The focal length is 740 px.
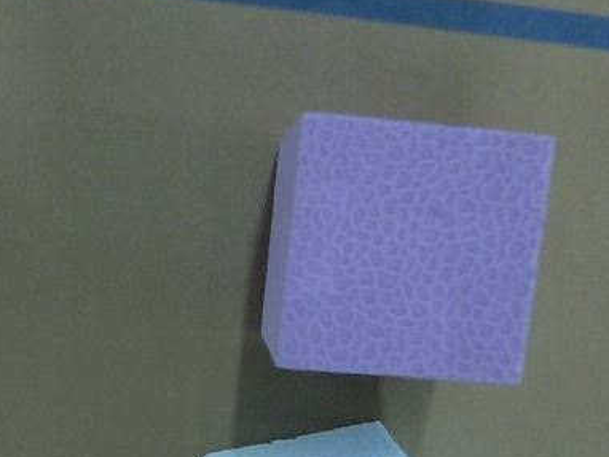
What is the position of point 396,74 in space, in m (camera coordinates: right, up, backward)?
(0.028, 0.048, -0.237)

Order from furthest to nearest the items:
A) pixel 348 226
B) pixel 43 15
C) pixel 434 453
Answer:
pixel 434 453, pixel 43 15, pixel 348 226

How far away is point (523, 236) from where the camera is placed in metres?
0.182

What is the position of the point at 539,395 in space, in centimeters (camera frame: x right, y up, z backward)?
(7.8, -5.6, -24.8)

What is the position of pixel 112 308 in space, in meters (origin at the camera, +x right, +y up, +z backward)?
(-0.061, -0.025, -0.228)

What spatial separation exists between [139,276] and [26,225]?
3.8 centimetres

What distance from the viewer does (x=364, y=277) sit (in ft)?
0.580

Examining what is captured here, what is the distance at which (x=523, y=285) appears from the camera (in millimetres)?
182

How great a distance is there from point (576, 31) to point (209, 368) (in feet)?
0.517

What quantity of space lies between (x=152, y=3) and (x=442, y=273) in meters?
0.121

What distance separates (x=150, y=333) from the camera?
0.229 metres

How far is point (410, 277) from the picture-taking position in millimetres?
178

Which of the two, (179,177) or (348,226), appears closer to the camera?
(348,226)

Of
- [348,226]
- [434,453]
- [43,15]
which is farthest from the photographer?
[434,453]

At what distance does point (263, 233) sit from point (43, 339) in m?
0.077

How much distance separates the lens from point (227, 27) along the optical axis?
229 mm

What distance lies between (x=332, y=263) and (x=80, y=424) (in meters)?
0.109

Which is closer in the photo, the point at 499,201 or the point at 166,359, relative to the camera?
the point at 499,201

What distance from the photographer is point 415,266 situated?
7.02 inches

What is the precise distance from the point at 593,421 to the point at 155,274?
0.154 metres

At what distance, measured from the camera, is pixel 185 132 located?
22.9cm

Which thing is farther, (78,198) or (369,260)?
(78,198)

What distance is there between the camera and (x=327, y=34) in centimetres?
23.3
